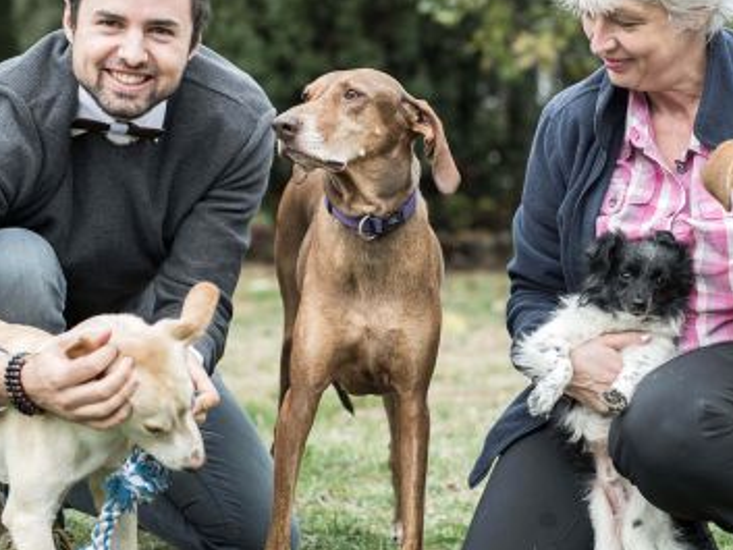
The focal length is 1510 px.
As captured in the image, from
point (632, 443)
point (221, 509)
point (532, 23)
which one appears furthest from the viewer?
point (532, 23)

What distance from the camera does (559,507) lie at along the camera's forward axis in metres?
4.18

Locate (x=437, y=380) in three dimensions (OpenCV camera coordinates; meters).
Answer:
(0.35, 0.52, 7.38)

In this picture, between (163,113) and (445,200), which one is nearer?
(163,113)

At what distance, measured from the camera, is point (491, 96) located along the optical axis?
1097 cm

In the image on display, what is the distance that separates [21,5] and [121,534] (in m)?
9.44

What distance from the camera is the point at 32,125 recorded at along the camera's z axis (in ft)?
12.9

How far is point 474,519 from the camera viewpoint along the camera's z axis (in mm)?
4208

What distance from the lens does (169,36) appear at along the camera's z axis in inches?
153

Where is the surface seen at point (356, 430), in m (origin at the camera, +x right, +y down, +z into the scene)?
(-0.04, 0.65, 6.35)

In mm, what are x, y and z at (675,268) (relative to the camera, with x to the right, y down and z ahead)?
(812, -17, 3927)

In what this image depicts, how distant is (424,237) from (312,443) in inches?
80.4

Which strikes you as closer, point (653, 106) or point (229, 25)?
point (653, 106)

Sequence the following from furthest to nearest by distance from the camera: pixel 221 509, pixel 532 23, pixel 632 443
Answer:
1. pixel 532 23
2. pixel 221 509
3. pixel 632 443

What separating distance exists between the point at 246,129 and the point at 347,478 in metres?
1.83

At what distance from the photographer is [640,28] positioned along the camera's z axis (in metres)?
3.82

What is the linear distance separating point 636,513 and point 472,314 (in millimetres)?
5315

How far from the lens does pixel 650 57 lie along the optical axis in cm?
384

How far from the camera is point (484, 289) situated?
33.8 feet

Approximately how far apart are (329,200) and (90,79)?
2.44 feet

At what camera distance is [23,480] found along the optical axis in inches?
138

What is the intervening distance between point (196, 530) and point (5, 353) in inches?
49.7

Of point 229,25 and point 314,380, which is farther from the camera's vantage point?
point 229,25
